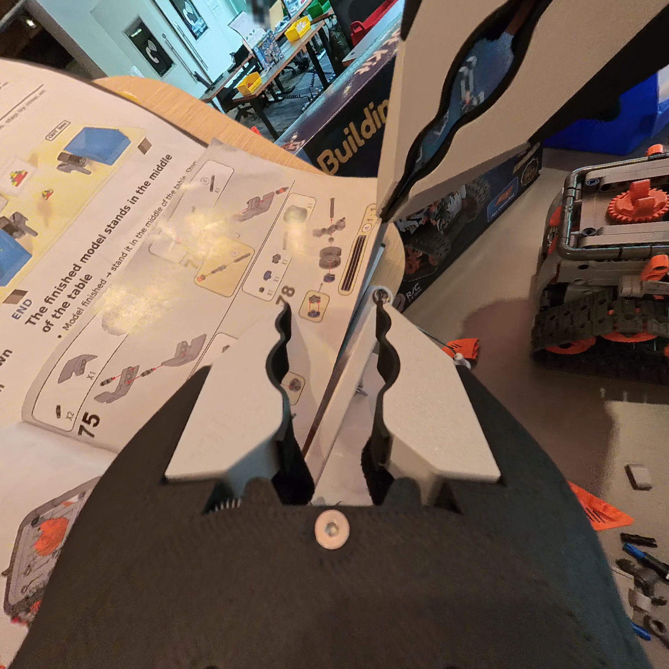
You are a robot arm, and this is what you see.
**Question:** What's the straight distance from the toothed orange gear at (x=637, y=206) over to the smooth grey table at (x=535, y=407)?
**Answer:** 0.165 metres

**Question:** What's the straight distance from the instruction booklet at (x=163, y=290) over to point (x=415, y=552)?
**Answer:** 0.161 metres

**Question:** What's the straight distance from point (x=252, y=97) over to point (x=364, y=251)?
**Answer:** 4.199 metres

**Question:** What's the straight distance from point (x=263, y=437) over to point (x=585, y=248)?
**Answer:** 0.232 metres

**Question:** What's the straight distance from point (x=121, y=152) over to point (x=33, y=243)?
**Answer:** 0.070 metres

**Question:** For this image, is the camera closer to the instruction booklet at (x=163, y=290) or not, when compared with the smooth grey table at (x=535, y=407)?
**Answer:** yes

